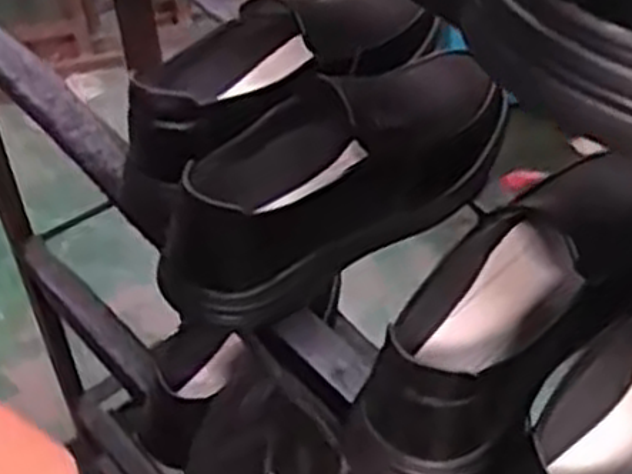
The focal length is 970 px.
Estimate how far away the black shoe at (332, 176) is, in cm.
60.6
